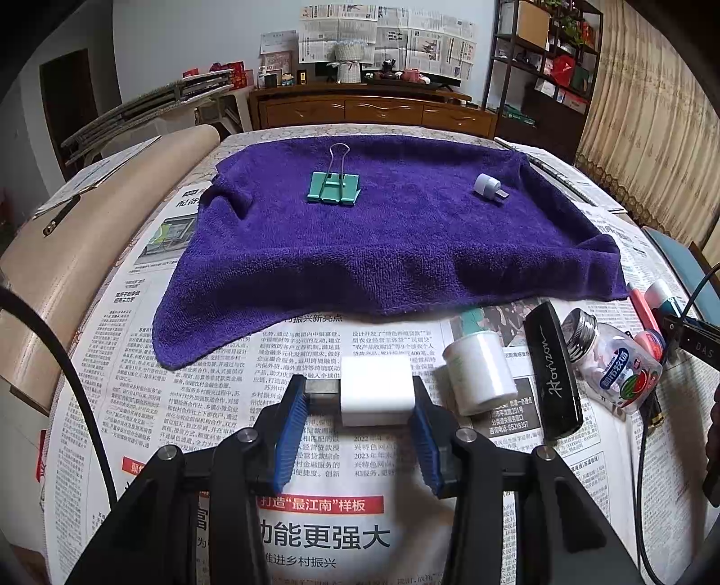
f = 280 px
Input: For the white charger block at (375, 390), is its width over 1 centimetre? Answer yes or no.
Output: Yes.
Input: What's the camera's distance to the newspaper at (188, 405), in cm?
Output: 11.9 centimetres.
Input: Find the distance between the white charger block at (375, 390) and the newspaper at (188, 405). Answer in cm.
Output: 9.8 centimetres.
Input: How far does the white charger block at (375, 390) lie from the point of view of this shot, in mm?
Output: 100 millimetres.
